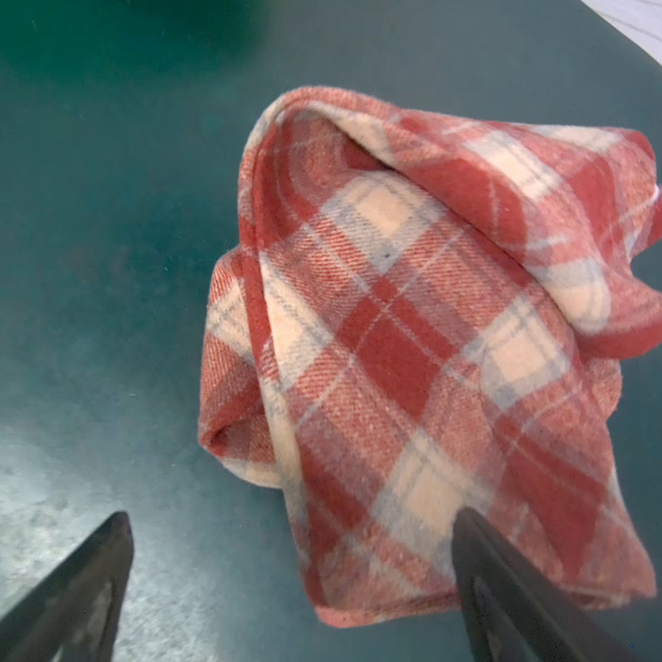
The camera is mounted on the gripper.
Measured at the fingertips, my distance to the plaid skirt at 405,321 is 9.2 centimetres.
